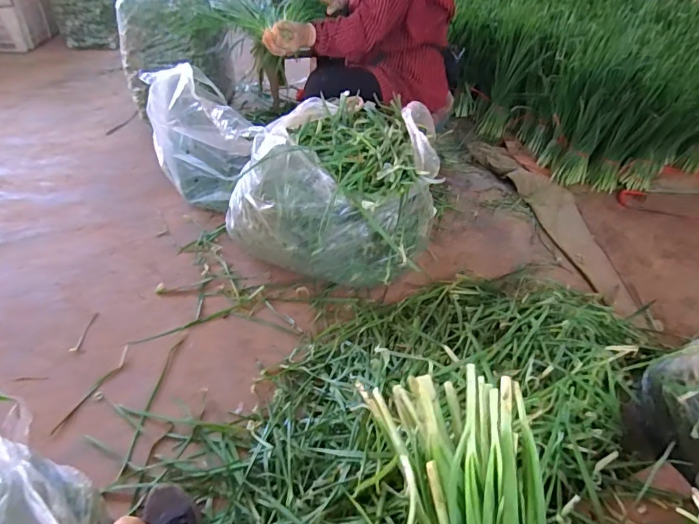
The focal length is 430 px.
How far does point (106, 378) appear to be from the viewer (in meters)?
0.943

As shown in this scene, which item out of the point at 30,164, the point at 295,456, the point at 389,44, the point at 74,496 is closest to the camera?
the point at 74,496

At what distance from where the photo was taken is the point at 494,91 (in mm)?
1805

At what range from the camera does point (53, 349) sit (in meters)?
0.980

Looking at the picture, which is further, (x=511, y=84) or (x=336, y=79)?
(x=511, y=84)

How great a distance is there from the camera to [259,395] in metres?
0.935

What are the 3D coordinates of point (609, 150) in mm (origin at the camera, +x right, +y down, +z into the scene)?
(902, -387, 1498)

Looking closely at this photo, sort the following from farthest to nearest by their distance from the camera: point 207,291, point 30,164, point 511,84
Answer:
point 511,84 > point 30,164 > point 207,291

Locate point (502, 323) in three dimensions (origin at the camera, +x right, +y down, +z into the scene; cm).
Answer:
(32.3, 13.1, 91.1)

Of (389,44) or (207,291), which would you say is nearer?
(207,291)

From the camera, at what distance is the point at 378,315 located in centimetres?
108.7

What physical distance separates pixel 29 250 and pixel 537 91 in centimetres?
181.8

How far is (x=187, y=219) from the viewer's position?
1.342 metres

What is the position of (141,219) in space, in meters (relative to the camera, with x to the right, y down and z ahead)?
(-0.643, -0.131, 1.335)

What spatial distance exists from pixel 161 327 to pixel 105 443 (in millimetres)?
288

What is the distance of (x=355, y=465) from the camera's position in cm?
75.5

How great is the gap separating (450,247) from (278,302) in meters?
0.572

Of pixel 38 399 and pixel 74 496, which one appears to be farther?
pixel 38 399

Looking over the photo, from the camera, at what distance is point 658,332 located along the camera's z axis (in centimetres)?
110.7

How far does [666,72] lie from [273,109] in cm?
138.5

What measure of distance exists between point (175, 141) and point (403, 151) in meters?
0.788

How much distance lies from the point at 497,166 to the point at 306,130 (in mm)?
864

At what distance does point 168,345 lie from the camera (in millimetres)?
1014
